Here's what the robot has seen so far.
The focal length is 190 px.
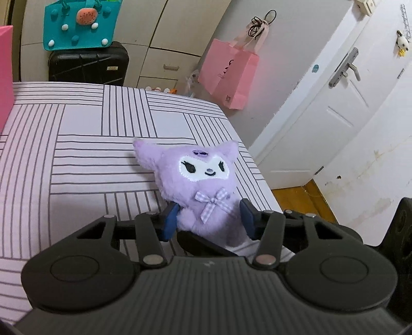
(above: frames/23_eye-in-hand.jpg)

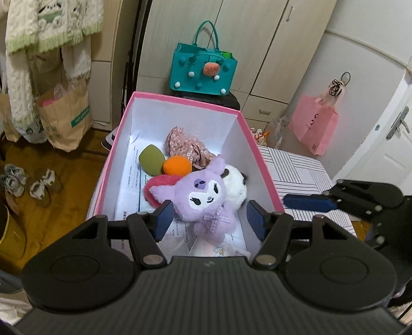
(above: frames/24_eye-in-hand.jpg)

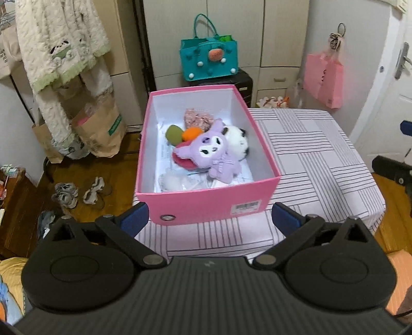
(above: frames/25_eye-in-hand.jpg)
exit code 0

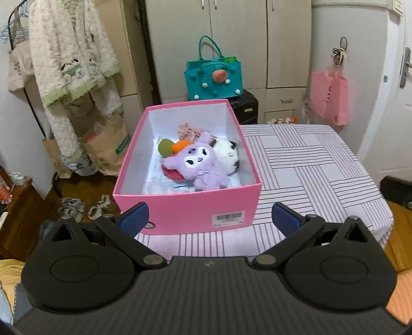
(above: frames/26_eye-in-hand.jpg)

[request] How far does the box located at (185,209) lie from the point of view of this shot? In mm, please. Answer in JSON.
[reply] {"estimate_mm": 249}
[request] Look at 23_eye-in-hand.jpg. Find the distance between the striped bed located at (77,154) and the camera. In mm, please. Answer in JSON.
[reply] {"estimate_mm": 161}
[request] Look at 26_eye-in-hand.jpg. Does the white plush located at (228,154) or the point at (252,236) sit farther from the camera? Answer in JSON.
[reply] {"estimate": "white plush located at (228,154)"}
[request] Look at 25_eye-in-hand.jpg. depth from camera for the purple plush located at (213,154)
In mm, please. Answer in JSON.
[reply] {"estimate_mm": 331}
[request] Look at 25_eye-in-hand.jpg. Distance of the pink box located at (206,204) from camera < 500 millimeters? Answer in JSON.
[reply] {"estimate": true}
